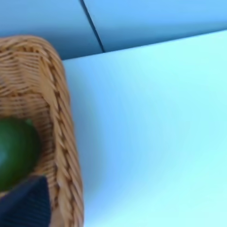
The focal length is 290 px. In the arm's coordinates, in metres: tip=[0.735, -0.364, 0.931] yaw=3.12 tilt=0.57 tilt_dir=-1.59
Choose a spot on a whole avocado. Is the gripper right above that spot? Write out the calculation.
Whole avocado: pixel (11, 152)
Going straight down, the gripper lands at: (145, 172)
Offset right in the picture ≈ -0.124 m
Offset up in the picture ≈ 0.019 m
Picture right, in the arm's axes = (cos(yaw), sin(yaw)) = (cos(3.12), sin(3.12)) = (-1.000, 0.022)
Picture up, in the arm's axes = (-sin(yaw), cos(yaw)) = (-0.022, -1.000)
Move = offset right × picture right + offset up × picture up = -0.124 × (-1.000, 0.022) + 0.019 × (-0.022, -1.000) = (0.124, -0.022) m
New position = tip + move = (0.735, -0.364) + (0.124, -0.022) = (0.859, -0.386) m
Length of the move = √(0.124² + (-0.022)²) = 0.126 m
Lined up (within 0.02 m)? 0.126 ≥ 0.02, so no
